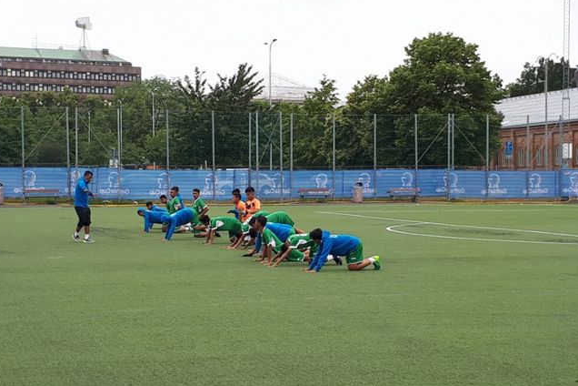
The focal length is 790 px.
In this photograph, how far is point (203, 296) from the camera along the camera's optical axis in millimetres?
11092

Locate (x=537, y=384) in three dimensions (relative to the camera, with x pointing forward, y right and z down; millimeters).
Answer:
(6534, 2043, 1573)

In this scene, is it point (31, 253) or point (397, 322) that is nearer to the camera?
point (397, 322)

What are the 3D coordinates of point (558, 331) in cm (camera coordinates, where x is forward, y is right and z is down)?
(872, 296, 152)

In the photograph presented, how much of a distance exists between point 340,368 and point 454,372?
3.26 ft

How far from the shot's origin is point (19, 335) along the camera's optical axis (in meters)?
8.26

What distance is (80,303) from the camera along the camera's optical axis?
10381 mm

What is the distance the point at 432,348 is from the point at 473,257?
9.40 m

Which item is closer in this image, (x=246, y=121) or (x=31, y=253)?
(x=31, y=253)

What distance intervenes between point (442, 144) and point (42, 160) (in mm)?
25500

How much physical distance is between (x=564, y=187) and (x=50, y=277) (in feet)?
144

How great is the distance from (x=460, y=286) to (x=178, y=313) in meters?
4.86

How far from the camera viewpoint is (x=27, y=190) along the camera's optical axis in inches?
1706

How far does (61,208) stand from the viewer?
38.5 meters

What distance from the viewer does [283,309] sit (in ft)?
33.0

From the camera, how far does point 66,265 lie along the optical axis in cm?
1486

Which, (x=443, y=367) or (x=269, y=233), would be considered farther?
(x=269, y=233)

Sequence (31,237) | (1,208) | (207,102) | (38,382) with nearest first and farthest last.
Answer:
(38,382)
(31,237)
(1,208)
(207,102)

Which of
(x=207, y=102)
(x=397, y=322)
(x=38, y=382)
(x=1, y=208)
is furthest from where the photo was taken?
(x=207, y=102)

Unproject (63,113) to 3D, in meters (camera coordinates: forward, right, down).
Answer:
(47.17, -13.64, -4.80)

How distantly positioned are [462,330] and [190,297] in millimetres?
3964

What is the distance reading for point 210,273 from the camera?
1378cm

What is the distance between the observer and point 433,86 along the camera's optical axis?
193ft
